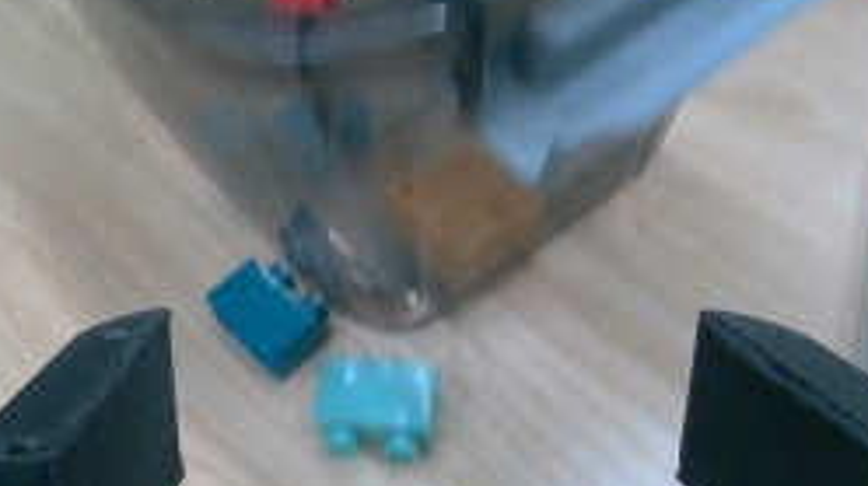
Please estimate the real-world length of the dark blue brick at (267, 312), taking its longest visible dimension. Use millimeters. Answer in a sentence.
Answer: The estimate for the length of the dark blue brick at (267, 312) is 34 mm.
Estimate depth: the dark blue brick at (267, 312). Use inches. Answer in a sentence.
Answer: The dark blue brick at (267, 312) sits 8.6 in from the camera.
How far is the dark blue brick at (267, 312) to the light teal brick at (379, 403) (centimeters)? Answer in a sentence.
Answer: The distance from the dark blue brick at (267, 312) to the light teal brick at (379, 403) is 4.4 cm.
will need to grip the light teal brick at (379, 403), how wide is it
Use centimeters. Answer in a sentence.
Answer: The physical width of the light teal brick at (379, 403) comes out to 3.1 cm.
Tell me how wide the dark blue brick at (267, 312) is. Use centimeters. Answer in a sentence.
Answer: The real-world width of the dark blue brick at (267, 312) is close to 2.2 cm.
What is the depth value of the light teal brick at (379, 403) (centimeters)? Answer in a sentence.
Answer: The light teal brick at (379, 403) appears at a camera distance of 20.1 cm.
